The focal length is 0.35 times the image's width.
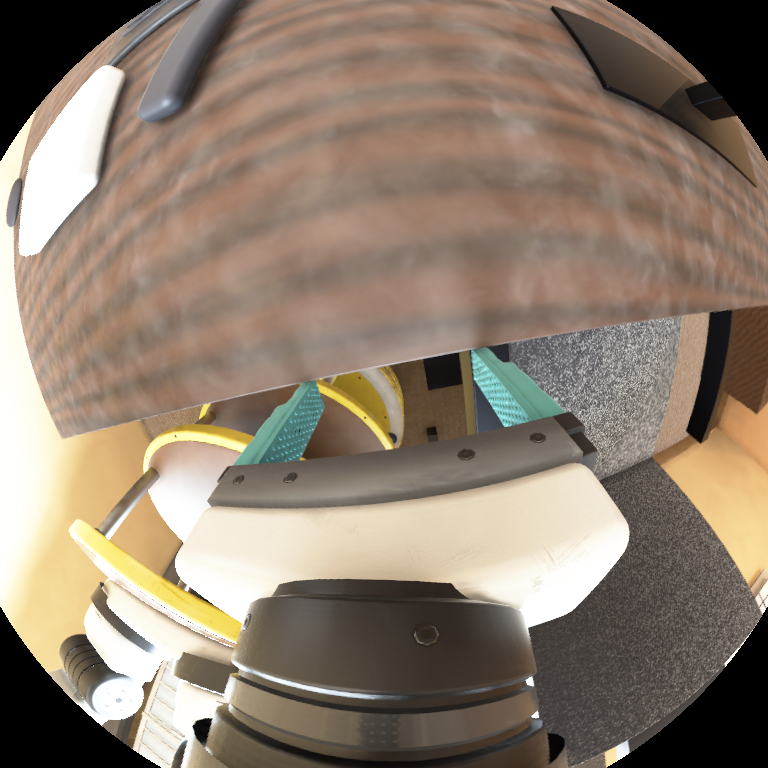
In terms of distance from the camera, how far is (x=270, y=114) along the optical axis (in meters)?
0.10

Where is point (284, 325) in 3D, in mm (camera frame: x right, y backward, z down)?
(-66, -166, -39)

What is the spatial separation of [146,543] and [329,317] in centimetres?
188.0

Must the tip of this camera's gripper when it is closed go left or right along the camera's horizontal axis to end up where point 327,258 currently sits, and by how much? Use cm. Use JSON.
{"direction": "left", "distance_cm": 4.2}

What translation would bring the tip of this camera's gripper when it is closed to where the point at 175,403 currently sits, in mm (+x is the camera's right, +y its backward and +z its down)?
(-203, -12, 22)

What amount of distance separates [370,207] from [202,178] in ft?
0.43

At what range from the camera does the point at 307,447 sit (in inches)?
23.22

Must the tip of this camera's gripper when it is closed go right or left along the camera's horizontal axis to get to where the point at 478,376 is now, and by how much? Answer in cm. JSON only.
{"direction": "right", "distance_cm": 5.3}

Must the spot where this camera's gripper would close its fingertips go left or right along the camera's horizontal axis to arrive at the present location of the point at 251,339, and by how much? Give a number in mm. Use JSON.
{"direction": "left", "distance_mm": 100}

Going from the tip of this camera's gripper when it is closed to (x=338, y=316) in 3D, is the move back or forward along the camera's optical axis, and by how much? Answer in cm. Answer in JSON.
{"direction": "back", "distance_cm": 2.4}

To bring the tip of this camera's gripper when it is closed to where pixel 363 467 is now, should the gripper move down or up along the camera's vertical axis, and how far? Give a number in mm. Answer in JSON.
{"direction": "down", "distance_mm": 26}

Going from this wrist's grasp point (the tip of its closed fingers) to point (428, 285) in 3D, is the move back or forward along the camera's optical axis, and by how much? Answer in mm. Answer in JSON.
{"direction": "back", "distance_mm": 34}

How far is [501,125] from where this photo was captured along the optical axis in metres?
0.10

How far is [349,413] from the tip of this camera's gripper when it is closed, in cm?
37.5

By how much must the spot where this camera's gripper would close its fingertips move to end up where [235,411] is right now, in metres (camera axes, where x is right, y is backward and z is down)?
(-0.358, -0.378, 0.068)

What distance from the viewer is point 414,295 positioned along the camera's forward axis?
0.507 ft

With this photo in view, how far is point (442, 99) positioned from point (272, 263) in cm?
15.9

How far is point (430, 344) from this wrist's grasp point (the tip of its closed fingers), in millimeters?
36

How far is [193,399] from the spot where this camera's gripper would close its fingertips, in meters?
0.18

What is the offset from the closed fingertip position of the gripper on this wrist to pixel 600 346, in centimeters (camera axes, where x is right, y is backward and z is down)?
(36.3, -16.4, -6.1)
